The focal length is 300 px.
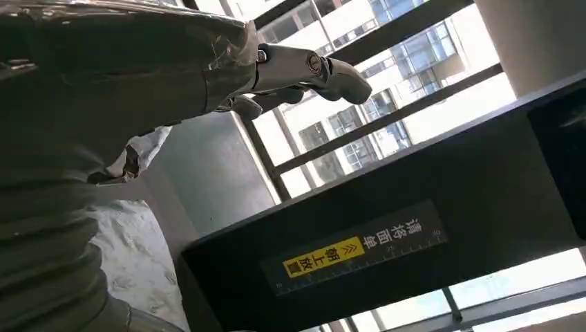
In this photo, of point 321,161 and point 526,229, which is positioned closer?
point 526,229

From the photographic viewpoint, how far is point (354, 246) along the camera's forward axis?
1.027 ft

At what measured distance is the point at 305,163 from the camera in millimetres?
2140

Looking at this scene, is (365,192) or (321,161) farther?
(321,161)

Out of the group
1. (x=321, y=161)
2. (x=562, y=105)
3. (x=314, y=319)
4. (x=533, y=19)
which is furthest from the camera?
(x=321, y=161)

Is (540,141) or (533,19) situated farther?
(533,19)

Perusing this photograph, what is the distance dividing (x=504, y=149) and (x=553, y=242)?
9.5cm

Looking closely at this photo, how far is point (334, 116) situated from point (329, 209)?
179.9cm

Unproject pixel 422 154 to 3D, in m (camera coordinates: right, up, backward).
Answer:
(0.117, 0.015, -0.284)

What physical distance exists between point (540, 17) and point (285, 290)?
186.1 centimetres

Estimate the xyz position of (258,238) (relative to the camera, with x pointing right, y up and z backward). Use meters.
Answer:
(-0.049, -0.079, -0.342)

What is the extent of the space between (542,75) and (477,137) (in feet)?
5.483

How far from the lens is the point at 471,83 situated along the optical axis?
1722 mm

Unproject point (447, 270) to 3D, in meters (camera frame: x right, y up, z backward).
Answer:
(0.146, -0.099, -0.293)

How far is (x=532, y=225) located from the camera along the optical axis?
0.873 ft

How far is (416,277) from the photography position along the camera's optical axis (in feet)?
0.992

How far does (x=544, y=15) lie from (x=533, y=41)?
0.398 ft

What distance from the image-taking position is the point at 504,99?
5.631ft

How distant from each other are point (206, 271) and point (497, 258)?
0.319 meters

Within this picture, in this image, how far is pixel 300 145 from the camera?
2.143m

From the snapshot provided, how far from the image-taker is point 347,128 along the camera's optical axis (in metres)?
2.036

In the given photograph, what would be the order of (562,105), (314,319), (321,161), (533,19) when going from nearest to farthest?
(562,105) < (314,319) < (533,19) < (321,161)

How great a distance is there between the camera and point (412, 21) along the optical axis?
1765 mm
